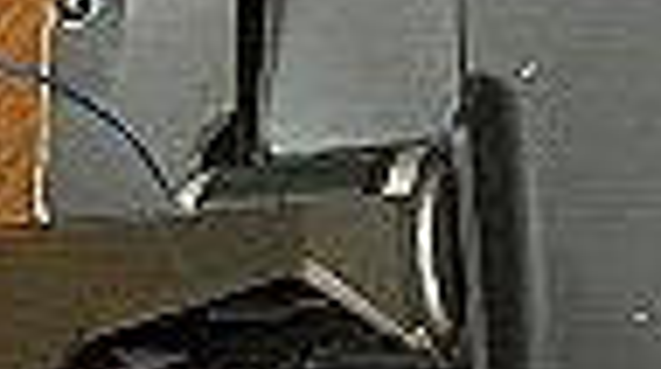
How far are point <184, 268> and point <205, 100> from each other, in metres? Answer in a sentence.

Taking depth into account, point <184, 268> and point <205, 100> are 0.338 m apart.

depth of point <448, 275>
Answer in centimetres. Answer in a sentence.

Point <448, 275> sits 35.2 cm from the camera.

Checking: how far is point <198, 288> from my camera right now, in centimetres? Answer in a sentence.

Relative to the camera, point <198, 288> sits at a depth of 20.3 cm.

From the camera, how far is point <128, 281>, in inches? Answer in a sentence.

Point <128, 281> has a depth from the camera of 7.0 in.

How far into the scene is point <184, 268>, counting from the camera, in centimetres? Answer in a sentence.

The camera is separated from point <184, 268> by 20.0 cm.

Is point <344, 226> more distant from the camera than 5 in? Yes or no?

Yes

